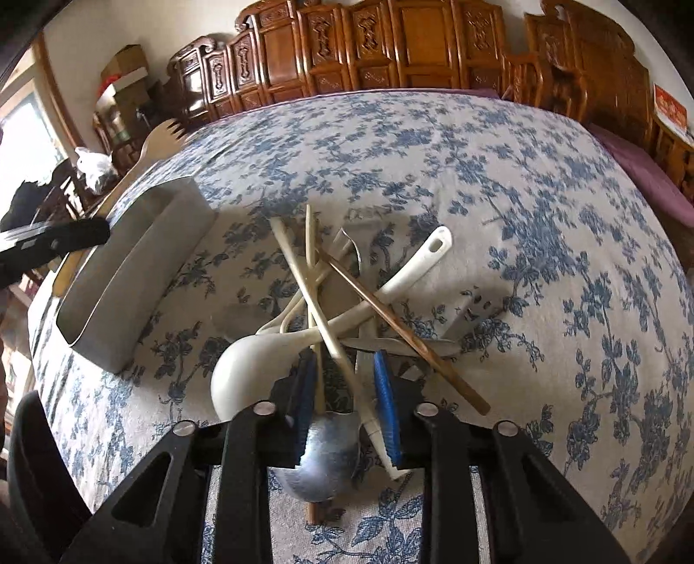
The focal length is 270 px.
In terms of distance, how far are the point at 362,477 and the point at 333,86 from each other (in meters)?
1.367

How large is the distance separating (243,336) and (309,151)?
261 mm

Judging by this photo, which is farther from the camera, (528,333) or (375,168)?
(375,168)

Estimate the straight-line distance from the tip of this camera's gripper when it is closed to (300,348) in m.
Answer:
0.025

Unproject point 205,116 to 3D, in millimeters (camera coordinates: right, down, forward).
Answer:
(-895, -1132, 1264)

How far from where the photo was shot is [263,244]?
8.38 inches

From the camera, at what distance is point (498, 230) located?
174 mm

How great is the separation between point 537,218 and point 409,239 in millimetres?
118

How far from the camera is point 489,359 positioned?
4.89 inches

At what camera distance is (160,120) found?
1.219m

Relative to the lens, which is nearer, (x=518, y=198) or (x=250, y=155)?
(x=518, y=198)

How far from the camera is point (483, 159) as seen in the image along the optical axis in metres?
0.236

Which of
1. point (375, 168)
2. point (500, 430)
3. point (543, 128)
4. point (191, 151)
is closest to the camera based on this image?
point (500, 430)

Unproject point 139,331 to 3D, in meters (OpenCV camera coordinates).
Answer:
(-0.179, 0.033, 0.179)

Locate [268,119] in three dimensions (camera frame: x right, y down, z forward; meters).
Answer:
(-0.169, -0.383, 0.481)

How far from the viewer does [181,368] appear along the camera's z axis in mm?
157

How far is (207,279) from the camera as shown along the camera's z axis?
20.3cm

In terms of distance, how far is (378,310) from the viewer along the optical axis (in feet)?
0.467

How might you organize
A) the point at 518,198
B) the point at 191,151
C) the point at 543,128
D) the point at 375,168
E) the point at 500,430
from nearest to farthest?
the point at 500,430 < the point at 518,198 < the point at 375,168 < the point at 543,128 < the point at 191,151

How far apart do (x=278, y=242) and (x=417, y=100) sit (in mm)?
429

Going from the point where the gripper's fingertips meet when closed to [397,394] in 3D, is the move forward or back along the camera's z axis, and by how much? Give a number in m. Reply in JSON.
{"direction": "back", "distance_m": 0.043}

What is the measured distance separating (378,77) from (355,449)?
1.285m

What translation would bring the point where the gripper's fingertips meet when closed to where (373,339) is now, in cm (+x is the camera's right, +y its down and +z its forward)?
(1.3, -1.2, 0.8)

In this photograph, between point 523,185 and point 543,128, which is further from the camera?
point 543,128

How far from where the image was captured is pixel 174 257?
8.33 inches

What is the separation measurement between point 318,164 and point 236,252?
143 mm

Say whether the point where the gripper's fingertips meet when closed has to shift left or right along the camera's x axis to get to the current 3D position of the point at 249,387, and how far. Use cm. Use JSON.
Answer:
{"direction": "left", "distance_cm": 4.6}
